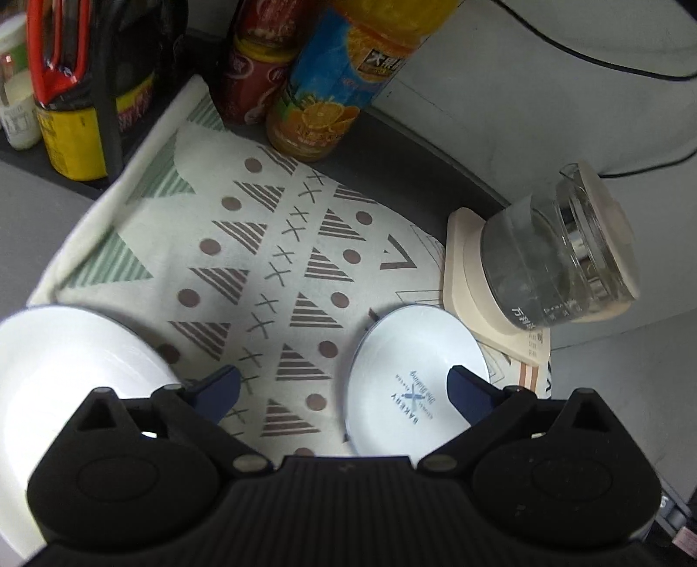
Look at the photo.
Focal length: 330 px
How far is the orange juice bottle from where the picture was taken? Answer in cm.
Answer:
About 21.1 cm
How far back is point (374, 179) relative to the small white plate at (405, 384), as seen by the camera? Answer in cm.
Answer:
About 4.8 cm
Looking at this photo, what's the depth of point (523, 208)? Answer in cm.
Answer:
About 28.6 cm
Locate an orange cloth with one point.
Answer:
This image doesn't seem to have an orange cloth in it.
